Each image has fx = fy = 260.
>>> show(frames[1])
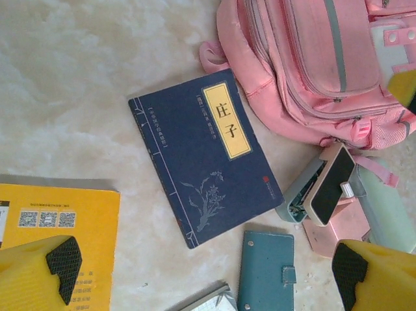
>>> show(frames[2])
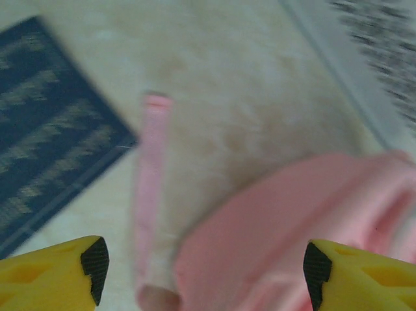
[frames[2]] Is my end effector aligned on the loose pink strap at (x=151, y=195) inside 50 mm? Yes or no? no
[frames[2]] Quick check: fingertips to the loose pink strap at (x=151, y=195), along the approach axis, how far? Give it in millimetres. approximately 146 mm
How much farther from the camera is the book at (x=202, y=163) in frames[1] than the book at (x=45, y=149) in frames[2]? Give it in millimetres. 97 mm
